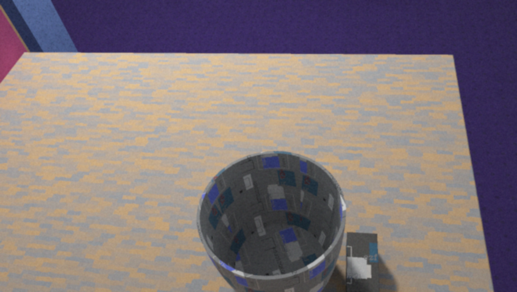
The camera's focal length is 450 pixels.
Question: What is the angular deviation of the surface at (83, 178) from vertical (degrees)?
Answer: 90°

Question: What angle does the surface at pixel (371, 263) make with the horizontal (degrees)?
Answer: 0°

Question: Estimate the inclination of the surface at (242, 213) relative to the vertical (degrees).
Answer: 9°

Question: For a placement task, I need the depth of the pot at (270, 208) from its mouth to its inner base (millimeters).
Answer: 178 mm

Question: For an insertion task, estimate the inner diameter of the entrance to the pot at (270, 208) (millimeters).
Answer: 204 mm

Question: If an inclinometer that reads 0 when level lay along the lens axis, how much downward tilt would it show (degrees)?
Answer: 49°

